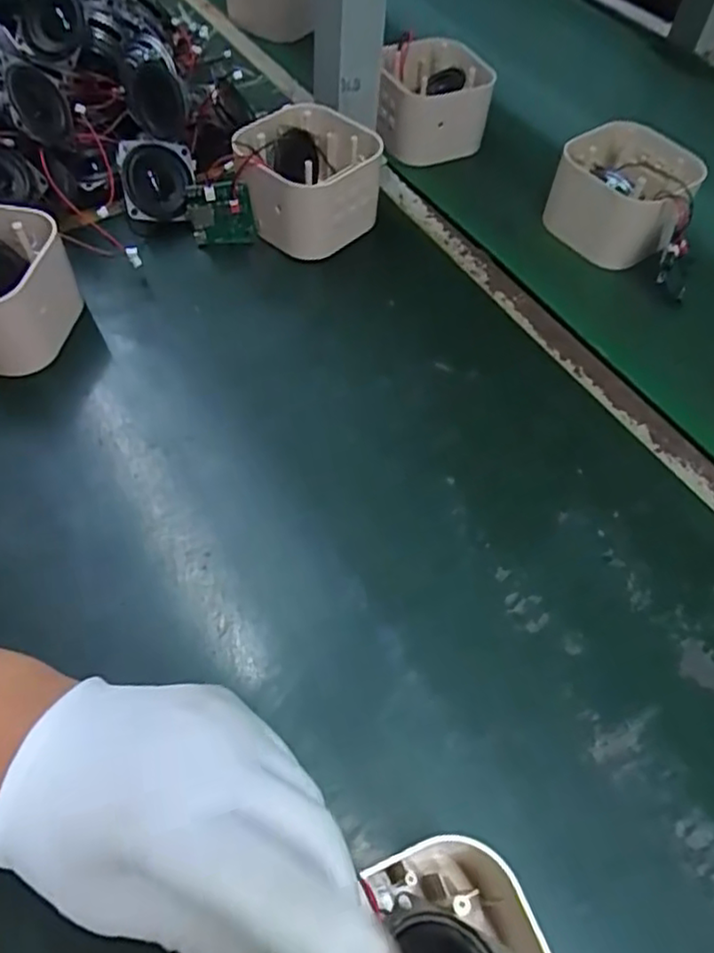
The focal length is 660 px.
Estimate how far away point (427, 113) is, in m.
0.538
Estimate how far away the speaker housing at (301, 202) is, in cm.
47.9
